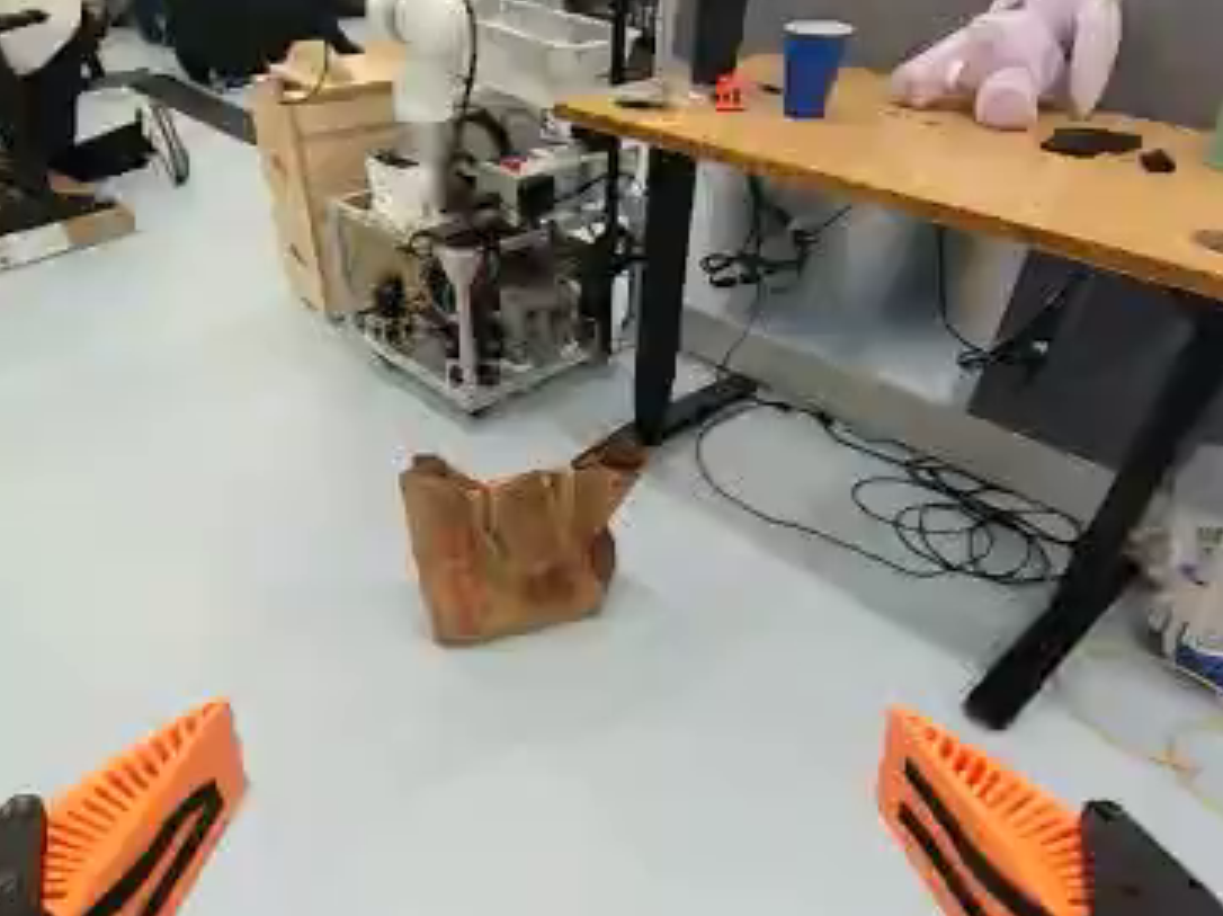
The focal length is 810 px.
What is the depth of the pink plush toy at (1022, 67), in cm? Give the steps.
True size: about 18.4 cm
Edge pixels: (980, 14), (1055, 109)
Size in pixels = sqrt((1055 - 980)^2 + (109 - 14)^2) = 121 px
Depth = focal length * true size / size in pixels = 810 * 18.4 / 121 = 123.2 cm
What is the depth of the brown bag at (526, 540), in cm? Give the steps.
True size: about 31.1 cm
Edge pixels: (411, 554), (609, 531)
Size in pixels = sqrt((609 - 411)^2 + (554 - 531)^2) = 199 px
Depth = focal length * true size / size in pixels = 810 * 31.1 / 199 = 126.6 cm
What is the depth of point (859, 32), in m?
1.473
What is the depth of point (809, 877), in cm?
102.4
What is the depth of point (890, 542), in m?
1.533
